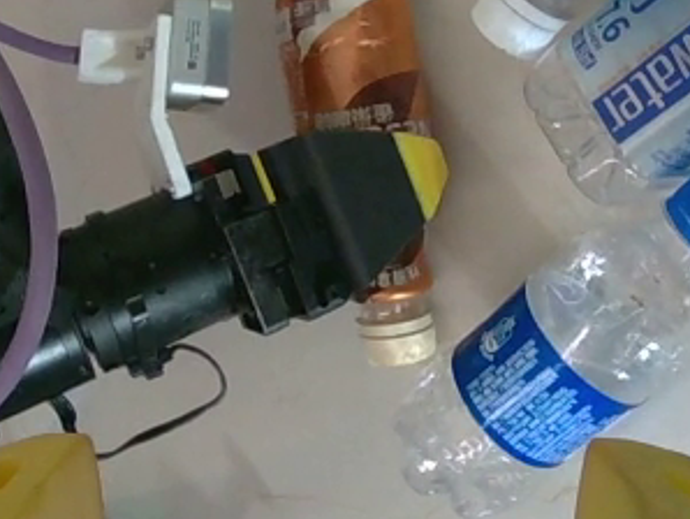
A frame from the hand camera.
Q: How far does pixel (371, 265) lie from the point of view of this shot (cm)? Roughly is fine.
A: 32cm
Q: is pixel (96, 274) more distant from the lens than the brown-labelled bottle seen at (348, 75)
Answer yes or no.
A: no
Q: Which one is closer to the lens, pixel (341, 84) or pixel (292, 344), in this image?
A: pixel (341, 84)
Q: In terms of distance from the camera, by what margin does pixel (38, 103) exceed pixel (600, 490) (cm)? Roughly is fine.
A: 57cm
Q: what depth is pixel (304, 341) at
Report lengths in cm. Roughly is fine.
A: 47cm
